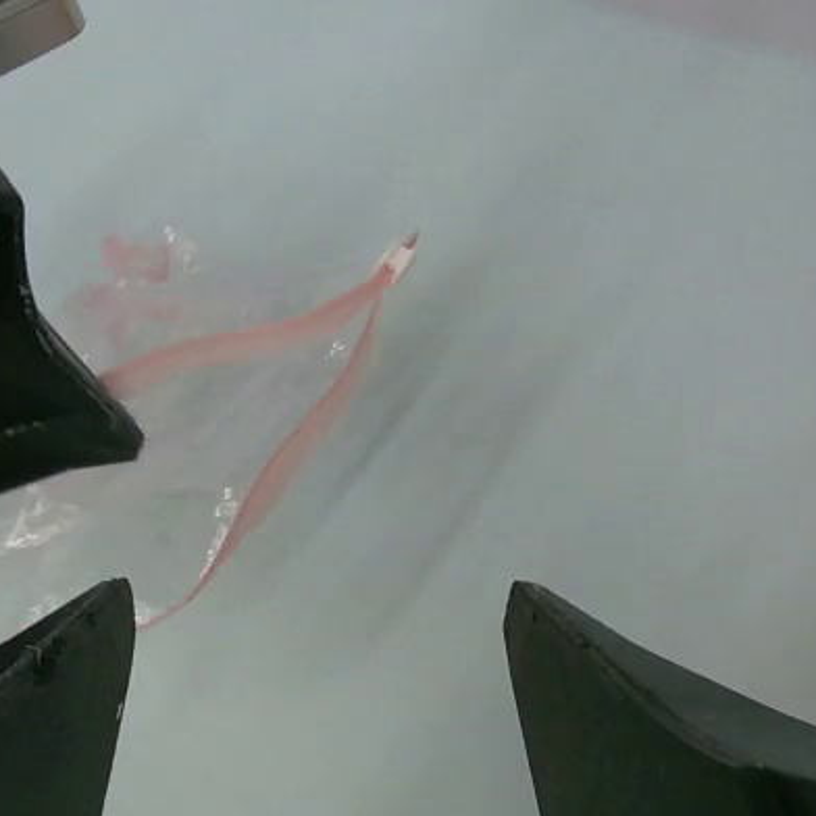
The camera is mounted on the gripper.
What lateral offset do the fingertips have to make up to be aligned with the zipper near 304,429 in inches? That's 0.3 in left.
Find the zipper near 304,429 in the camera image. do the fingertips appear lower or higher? In the camera image, the fingertips appear lower than the zipper near 304,429.
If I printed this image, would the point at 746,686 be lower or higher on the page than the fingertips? In the image, the point at 746,686 appears lower than the fingertips.
